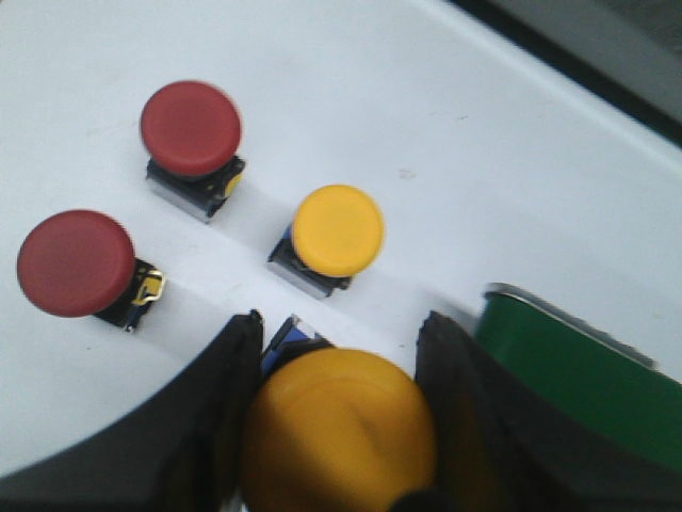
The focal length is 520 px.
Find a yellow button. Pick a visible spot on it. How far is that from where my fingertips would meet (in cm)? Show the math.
Where the fingertips would meet: at (340, 383), depth ~ 11.6 cm
Yellow button: at (337, 229), depth ~ 21.0 cm
Forward = object depth - fingertip depth = 21.0 - 11.6 = 9.4 cm
Right of the fingertips ~ -0.1 cm
Down from the fingertips ~ -3.5 cm
Total distance = sqrt(forward**2 + right**2 + down**2) = sqrt(9.4**2 + (-0.1)**2 + (-3.5)**2) = 10.0 cm
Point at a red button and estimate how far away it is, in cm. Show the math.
Location: (77, 258)
Opposite edges: (76, 210), (76, 316)
Span in the image = 316 - 210 = 106 px
Actual span ~ 3.7 cm
Depth = focal length * actual span / span in the image = 520 * 3.7 / 106 = 18.2 cm
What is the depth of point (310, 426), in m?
0.096
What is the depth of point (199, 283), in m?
0.265
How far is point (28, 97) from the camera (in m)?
0.265
